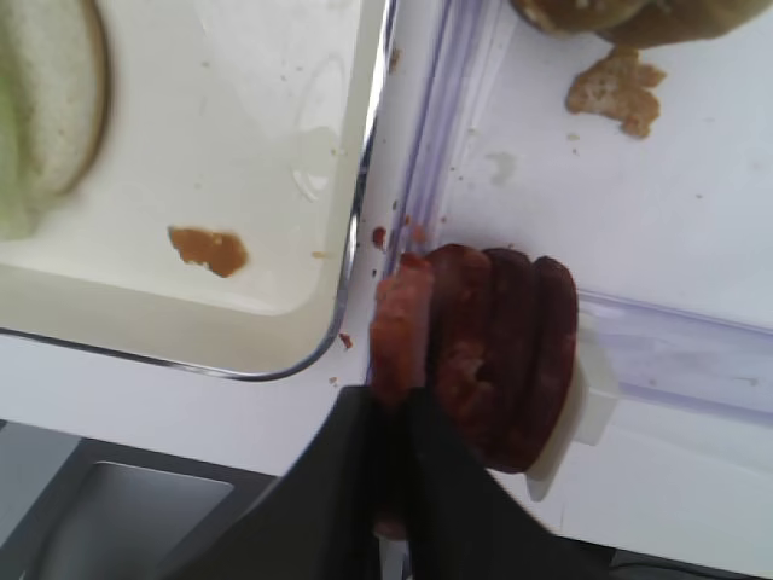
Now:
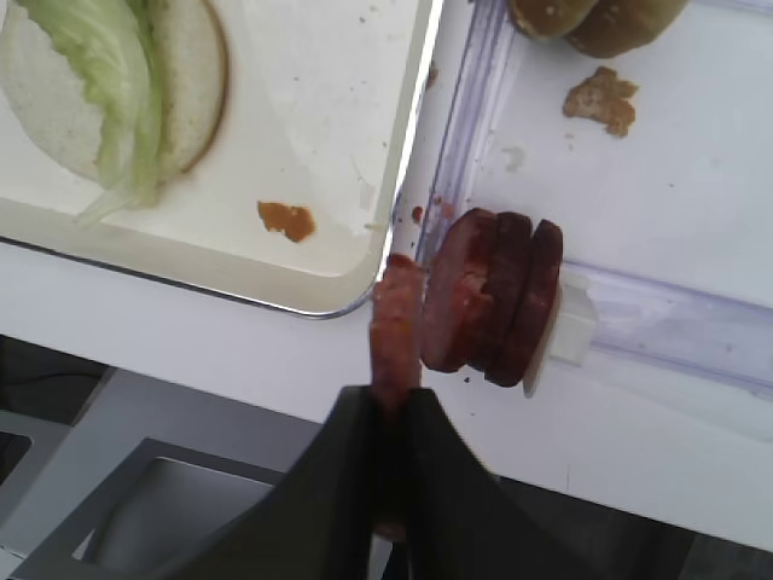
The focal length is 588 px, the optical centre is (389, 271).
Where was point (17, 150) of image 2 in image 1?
out of view
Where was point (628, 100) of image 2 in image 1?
[652, 91]
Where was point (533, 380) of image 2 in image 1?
[540, 477]
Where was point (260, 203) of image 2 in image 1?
[172, 229]
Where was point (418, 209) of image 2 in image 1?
[380, 231]
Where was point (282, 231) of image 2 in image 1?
[204, 264]
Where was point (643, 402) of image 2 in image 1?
[650, 441]
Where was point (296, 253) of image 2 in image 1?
[226, 289]
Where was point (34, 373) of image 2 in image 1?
out of view
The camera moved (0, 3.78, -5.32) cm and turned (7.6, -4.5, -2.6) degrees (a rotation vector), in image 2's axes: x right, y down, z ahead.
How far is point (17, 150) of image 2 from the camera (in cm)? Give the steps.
Same point in image 1: out of view, so can't triangulate
Estimated depth ≈ 25.8 cm
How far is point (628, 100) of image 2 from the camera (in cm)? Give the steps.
Same point in image 1: (652, 91)
Lens distortion: small
Corrected for the turn = (652, 91) rotated by (-7.6, 4.5, 2.6) degrees = (707, 181)
Disparity in y = 181 - 100 = 81 px
Pixels from centre = 181 - 271 = -90 px
Depth = (focal length * move down - pixels from centre * move ahead) / disparity = (588 * 3.78 - (-90) * (-5.32)) / 81 = (2222.64 - 478.8) / 81 = 1743.84 / 81 = 21.5 cm
